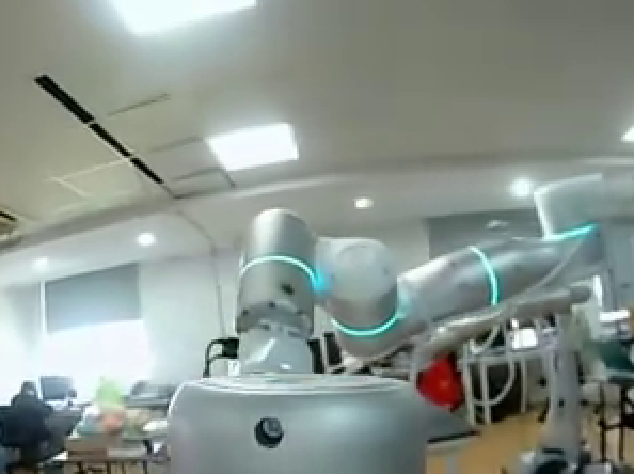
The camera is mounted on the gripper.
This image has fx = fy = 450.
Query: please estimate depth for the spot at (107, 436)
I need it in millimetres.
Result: 1816 millimetres.
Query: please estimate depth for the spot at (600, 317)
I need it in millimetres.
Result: 4288 millimetres.
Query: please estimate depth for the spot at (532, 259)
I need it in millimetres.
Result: 635 millimetres.
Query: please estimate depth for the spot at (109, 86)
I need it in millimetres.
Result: 2250 millimetres.
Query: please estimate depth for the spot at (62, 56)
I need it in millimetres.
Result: 1888 millimetres.
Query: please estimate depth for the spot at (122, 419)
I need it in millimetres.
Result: 1924 millimetres.
